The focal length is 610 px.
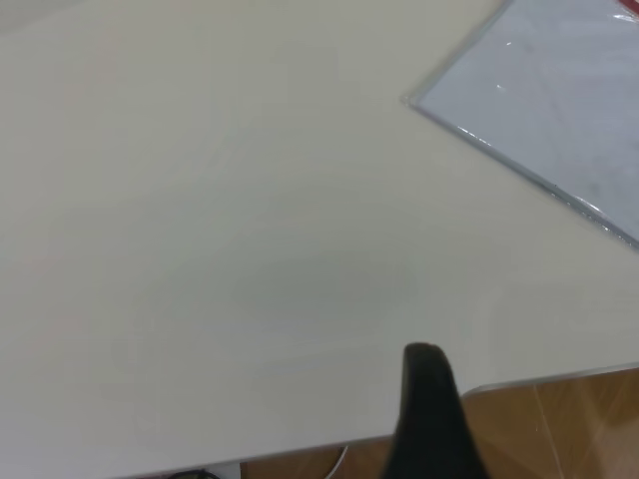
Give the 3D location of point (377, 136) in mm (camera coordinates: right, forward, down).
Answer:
(48, 566, -103)

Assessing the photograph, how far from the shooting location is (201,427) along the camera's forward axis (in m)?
0.46

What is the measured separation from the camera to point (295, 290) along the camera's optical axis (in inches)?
19.71

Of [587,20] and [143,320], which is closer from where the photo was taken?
[143,320]

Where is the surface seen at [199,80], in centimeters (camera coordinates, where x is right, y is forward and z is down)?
(-12.4, 60.1, -16.3)

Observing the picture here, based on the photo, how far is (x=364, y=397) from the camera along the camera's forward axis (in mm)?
461

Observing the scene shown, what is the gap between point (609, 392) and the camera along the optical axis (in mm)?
1210

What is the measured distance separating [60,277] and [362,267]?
25.1 cm

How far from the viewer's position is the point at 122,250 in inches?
20.49

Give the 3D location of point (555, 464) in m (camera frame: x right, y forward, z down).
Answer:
(0.430, 1.160, 0.410)

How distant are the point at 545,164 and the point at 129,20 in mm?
438

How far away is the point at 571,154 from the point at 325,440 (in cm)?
32.8

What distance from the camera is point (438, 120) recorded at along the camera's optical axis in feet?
1.87

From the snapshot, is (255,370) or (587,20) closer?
(255,370)

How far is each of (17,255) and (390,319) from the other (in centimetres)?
31.8

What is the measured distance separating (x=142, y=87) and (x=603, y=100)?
0.44 m

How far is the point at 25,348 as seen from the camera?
485 millimetres

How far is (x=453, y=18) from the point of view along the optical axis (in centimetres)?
61.7

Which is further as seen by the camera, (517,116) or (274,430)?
(517,116)

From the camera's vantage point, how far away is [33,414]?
0.46 m

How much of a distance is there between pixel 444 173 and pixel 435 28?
168 mm
